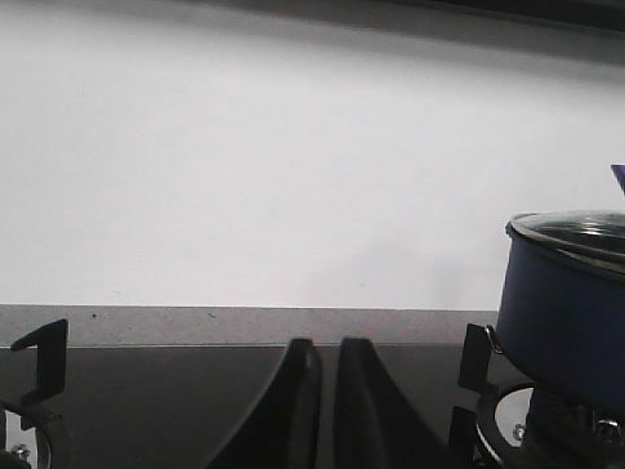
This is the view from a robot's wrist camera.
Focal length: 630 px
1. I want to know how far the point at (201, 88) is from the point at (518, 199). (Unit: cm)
Measured point to point, the point at (201, 88) and the point at (518, 199) are 34.4 centimetres apart.
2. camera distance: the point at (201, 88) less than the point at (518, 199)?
Yes.
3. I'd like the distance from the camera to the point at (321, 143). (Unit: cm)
The point at (321, 143) sits 59.8 centimetres from the camera.
